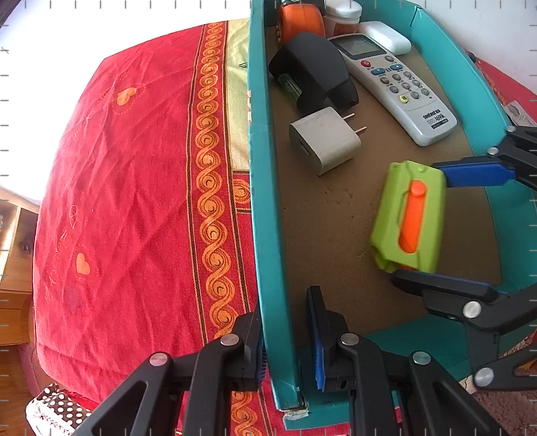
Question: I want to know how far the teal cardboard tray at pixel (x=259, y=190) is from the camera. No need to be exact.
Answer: ~3 inches

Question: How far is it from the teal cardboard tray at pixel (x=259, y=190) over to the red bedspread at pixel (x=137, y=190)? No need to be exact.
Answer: ~4 inches

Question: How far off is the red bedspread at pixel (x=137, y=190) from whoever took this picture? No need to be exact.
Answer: ~6 inches

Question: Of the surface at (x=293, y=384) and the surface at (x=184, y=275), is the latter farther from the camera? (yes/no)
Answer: yes

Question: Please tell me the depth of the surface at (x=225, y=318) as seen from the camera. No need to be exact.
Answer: ~5 inches

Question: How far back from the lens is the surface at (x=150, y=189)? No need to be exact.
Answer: ~6 inches

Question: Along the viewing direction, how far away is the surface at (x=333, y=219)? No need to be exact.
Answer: ~5 inches

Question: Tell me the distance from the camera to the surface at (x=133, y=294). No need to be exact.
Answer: ~5 inches

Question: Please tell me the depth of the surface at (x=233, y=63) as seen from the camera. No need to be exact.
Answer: ~7 inches

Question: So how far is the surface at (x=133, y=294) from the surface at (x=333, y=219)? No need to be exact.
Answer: ~5 inches

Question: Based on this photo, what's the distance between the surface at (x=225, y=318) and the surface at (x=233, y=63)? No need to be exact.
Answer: ~8 inches

